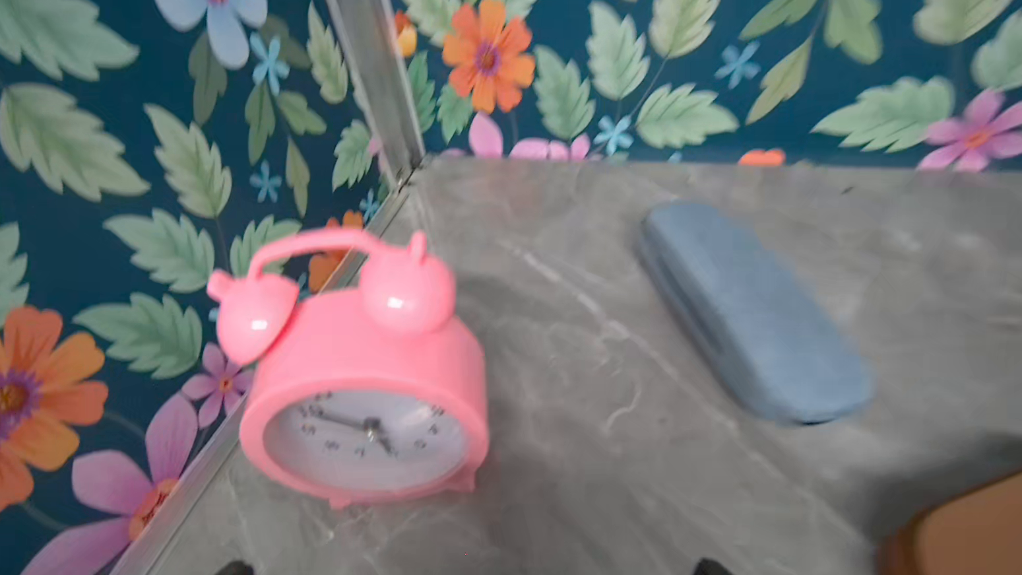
Set the gripper width for the blue oblong pouch: how wide is it in centimetres? About 6.3 centimetres.
Estimate depth: the blue oblong pouch. [centimetres] Depth: 21.4 centimetres.
The blue oblong pouch — real length in centimetres? It's about 15.0 centimetres long.
